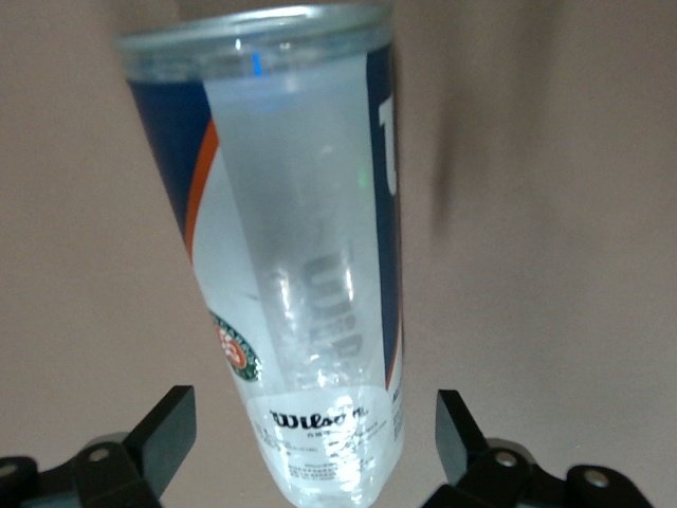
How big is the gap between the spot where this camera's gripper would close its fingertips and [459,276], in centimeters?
9.6

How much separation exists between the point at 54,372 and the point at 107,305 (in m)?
0.074

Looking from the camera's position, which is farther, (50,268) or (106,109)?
(50,268)

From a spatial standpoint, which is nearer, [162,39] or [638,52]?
[162,39]

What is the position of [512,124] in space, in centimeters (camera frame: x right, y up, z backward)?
(6.8, 5.4, -16.3)

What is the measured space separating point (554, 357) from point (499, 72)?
16.6 cm

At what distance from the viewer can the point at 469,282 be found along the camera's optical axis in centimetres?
20.7

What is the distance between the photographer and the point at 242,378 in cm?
14.7

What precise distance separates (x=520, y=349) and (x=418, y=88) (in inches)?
6.24

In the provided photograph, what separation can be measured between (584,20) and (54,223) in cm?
23.5

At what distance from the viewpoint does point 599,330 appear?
22.5cm

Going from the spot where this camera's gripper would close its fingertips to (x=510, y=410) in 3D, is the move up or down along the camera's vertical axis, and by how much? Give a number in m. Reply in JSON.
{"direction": "down", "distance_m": 0.036}

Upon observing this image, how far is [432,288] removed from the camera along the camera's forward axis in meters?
0.210

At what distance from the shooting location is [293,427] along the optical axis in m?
0.152

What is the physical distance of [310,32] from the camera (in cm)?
8.5

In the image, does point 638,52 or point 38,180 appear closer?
point 638,52

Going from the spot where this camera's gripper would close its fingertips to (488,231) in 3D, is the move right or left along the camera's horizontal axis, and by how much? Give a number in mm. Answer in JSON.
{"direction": "right", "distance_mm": 78}

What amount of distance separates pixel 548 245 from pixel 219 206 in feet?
0.517

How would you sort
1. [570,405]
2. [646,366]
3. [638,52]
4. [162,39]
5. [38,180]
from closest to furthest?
[162,39] → [638,52] → [38,180] → [646,366] → [570,405]

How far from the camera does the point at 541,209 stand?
0.603 feet

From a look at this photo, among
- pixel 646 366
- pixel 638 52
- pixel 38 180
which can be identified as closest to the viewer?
pixel 638 52

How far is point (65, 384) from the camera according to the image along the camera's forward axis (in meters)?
0.255

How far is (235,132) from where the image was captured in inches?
3.64

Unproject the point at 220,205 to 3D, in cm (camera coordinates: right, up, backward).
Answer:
(-3.1, 1.3, -10.5)

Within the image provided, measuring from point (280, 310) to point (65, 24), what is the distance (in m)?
0.130

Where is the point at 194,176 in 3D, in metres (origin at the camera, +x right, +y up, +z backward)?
(-0.037, 0.021, -0.103)

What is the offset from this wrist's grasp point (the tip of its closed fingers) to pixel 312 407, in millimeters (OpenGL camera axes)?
(0, 9, 19)
